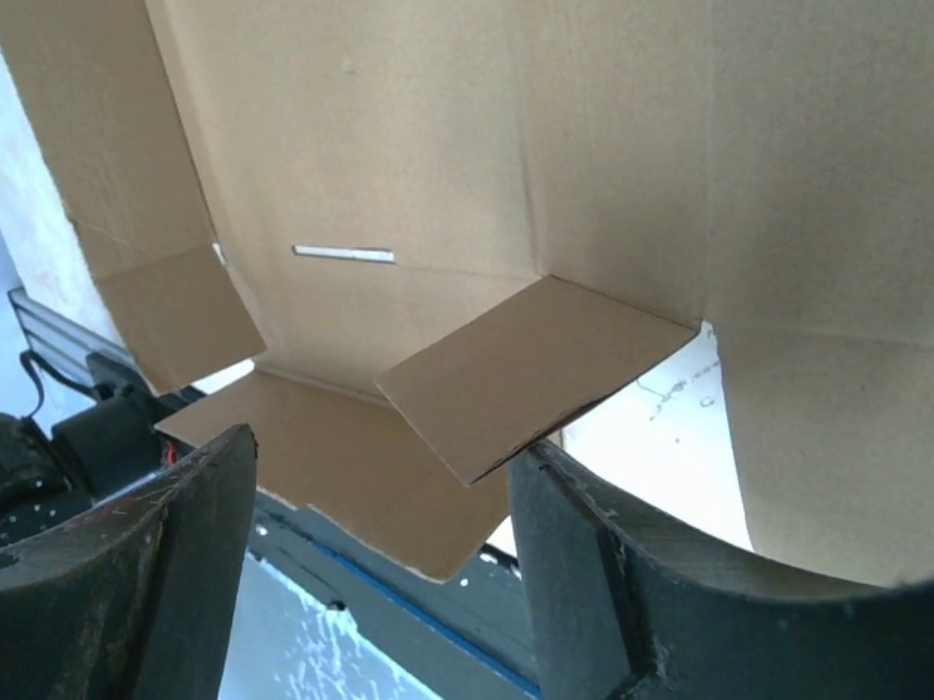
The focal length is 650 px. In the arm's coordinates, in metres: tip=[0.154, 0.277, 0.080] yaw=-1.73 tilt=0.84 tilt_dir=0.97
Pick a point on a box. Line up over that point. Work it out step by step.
Box: pixel (505, 177)
Going straight down, the gripper lands at: (547, 332)
Offset right in the image ≈ -0.018 m
Offset up in the image ≈ 0.043 m
Image right, in the arm's axes = (cos(yaw), sin(yaw)) = (cos(-1.73), sin(-1.73)) = (-0.159, -0.987)
Image up, in the arm's axes = (-sin(yaw), cos(yaw)) = (0.987, -0.159)
Move = offset right * image right + offset up * image up = -0.018 * (-0.159, -0.987) + 0.043 * (0.987, -0.159) = (0.045, 0.011) m
New position = tip + move = (0.154, 0.277) + (0.045, 0.011) = (0.199, 0.288) m
Distance to move = sqrt(0.045^2 + 0.011^2) = 0.046 m
Lined up before the move (within 0.02 m)? 0.046 >= 0.02, so no
